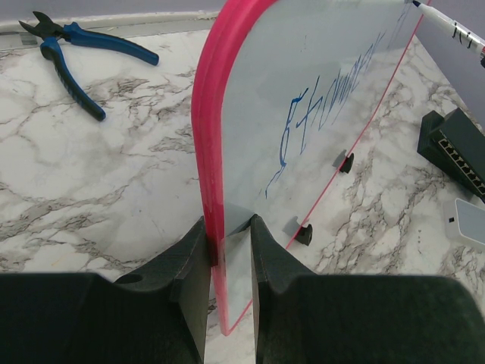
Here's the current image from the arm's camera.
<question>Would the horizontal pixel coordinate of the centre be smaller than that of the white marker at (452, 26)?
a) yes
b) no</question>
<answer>a</answer>
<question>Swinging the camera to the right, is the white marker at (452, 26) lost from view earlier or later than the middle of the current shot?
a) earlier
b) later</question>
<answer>b</answer>
